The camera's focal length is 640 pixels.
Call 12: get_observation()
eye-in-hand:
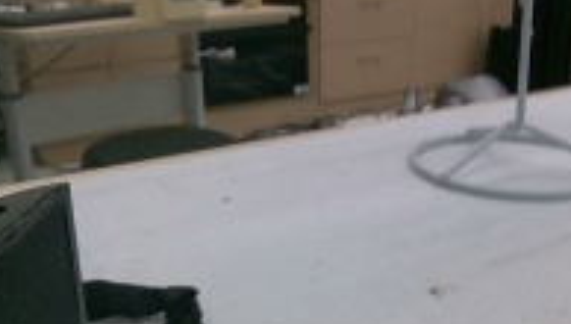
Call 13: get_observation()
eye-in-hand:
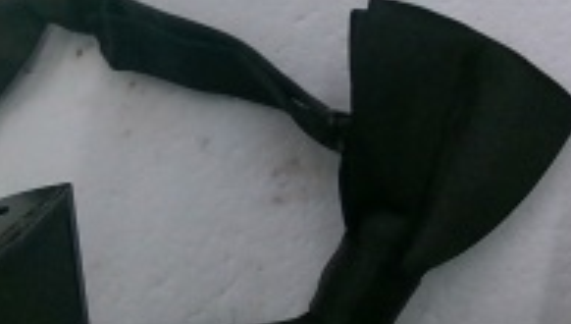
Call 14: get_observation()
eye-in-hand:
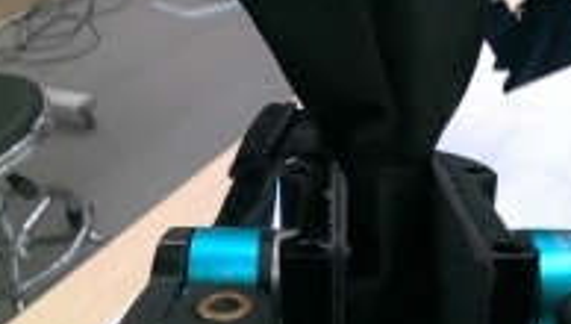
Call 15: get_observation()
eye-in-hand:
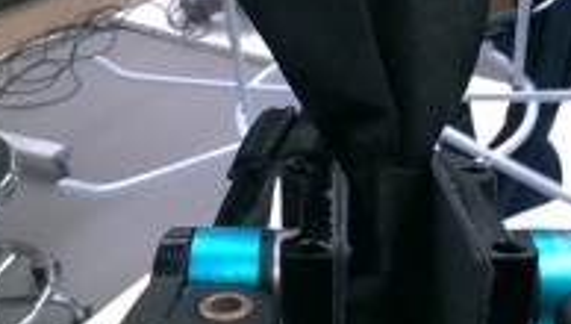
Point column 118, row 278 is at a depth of 56 in.
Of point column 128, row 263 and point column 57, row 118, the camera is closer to point column 128, row 263.
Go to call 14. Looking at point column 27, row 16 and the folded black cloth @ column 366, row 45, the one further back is point column 27, row 16.
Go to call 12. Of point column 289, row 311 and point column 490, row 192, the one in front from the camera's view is point column 289, row 311.
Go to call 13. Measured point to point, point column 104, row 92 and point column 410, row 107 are 3 in apart.
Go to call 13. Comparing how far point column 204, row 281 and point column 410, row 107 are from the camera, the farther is point column 204, row 281.
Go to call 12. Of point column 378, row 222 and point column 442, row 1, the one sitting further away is point column 442, row 1.
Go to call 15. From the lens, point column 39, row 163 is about 70 in away.
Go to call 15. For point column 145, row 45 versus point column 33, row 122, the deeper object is point column 145, row 45.
